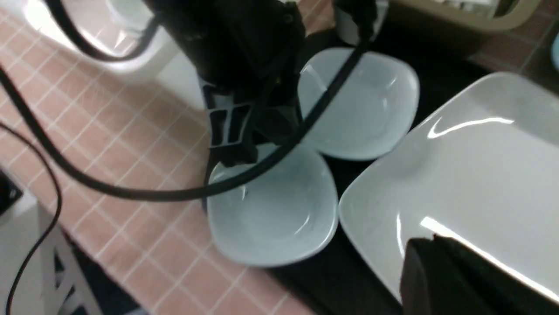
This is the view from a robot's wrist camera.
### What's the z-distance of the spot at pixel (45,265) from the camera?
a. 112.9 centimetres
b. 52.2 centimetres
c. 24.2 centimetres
b.

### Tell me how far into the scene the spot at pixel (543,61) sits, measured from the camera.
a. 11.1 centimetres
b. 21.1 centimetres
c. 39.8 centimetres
c.

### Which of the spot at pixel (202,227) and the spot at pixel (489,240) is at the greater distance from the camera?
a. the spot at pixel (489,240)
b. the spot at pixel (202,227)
b.

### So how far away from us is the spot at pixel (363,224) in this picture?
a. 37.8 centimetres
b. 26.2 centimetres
a.

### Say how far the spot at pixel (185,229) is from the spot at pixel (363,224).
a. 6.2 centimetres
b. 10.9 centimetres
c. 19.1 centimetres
c.

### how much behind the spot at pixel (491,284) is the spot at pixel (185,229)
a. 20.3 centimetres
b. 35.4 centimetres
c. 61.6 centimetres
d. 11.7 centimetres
b.

